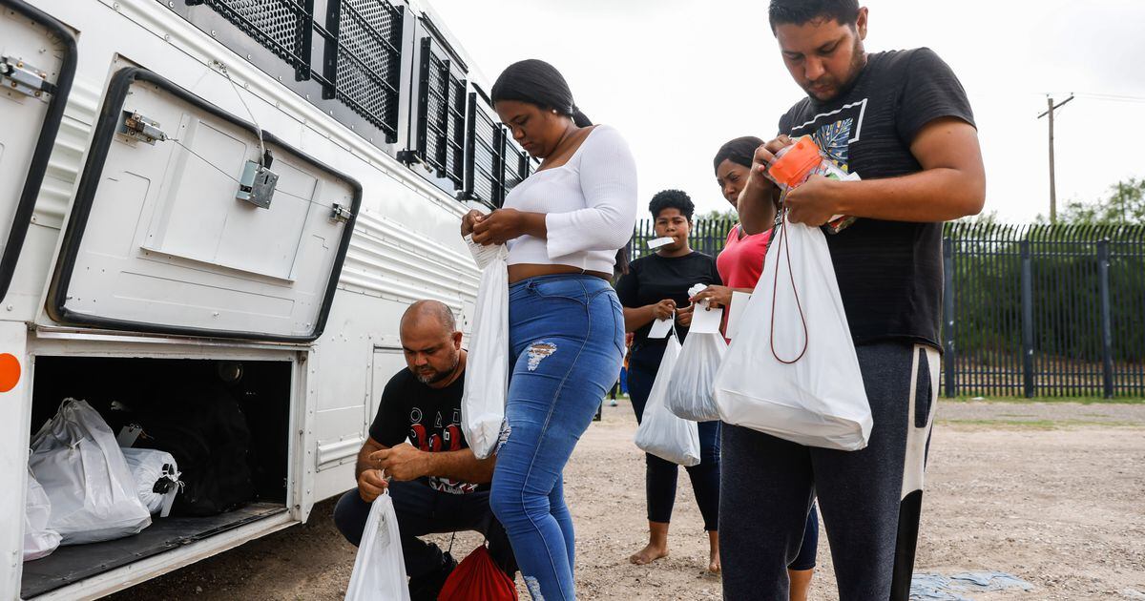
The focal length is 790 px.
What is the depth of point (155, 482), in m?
2.719
